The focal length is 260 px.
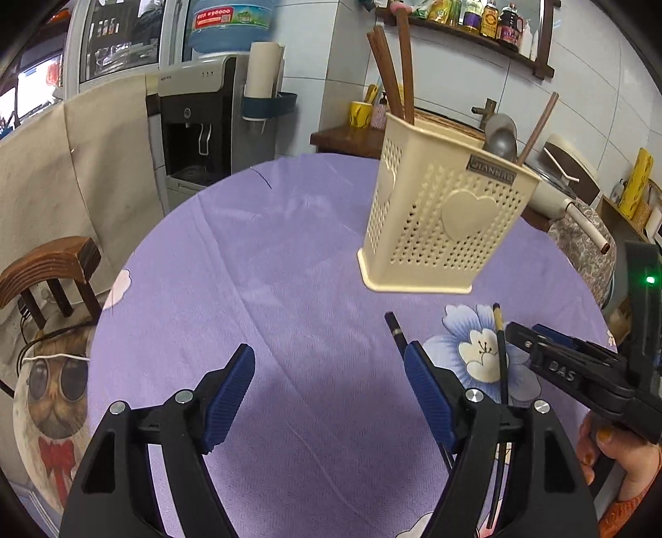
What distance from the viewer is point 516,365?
195mm

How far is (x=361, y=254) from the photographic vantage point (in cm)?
27.3

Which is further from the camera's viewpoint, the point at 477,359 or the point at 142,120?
the point at 142,120

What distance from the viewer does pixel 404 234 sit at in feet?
0.66

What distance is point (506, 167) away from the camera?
147 millimetres

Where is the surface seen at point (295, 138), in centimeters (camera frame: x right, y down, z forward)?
(-12.3, -48.9, 78.2)

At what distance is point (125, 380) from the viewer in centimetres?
13.6

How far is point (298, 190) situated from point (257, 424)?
12.19 inches

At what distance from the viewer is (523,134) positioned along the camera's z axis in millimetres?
715

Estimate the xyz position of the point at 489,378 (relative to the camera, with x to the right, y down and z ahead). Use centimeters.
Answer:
(14.4, 9.0, 18.5)

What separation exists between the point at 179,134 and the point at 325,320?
33.24 inches

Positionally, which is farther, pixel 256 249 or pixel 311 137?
pixel 311 137

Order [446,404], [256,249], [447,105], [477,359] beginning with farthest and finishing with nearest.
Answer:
1. [447,105]
2. [256,249]
3. [477,359]
4. [446,404]

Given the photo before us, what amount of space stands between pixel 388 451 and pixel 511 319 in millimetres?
209

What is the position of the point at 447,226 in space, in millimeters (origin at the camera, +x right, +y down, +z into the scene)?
(96, -43, 191)

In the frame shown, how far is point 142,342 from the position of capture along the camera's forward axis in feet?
0.53

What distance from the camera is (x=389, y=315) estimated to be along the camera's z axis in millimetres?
219

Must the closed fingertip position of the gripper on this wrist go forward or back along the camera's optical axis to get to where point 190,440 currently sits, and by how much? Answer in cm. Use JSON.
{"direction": "back", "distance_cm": 7.9}

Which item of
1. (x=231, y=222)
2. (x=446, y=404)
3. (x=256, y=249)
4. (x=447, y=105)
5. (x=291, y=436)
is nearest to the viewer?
(x=446, y=404)

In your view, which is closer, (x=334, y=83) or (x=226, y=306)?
(x=226, y=306)

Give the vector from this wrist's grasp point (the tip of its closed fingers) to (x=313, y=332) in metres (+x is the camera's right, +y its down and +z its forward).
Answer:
(-0.014, 0.008, 0.069)

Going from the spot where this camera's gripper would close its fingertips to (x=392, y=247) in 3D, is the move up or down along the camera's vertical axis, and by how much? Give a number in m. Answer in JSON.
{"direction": "up", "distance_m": 0.061}

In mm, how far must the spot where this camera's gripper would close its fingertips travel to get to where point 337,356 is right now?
62

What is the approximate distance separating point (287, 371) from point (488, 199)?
0.20 m

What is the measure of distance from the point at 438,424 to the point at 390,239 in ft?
0.51

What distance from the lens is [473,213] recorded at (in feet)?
0.59

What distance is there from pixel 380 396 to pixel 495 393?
111 mm
